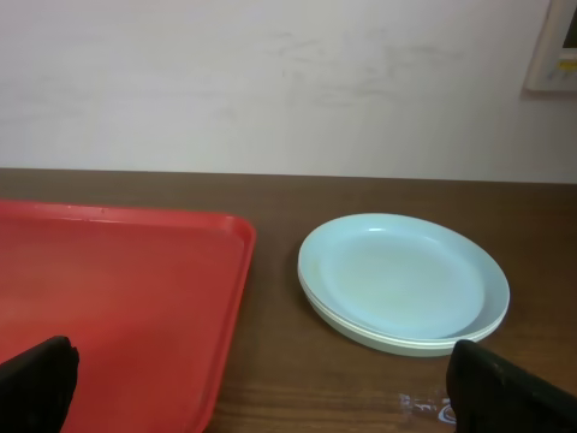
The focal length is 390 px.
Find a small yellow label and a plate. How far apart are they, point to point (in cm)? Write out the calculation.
Small yellow label: pixel (569, 65), depth ≈ 47.9 cm
Plate: pixel (403, 283), depth ≈ 37.9 cm
Gap across the image ≈ 35.1 cm
Depth gap = 47.9 − 37.9 = 10.0 cm
Distance = √(gap across the image² + depth gap²) = √(35.1² + 10.0²) = 36.5 cm
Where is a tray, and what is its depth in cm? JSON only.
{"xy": [7, 274], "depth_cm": 39.9}
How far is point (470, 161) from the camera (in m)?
0.56
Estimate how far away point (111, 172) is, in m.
0.62
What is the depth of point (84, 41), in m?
0.52
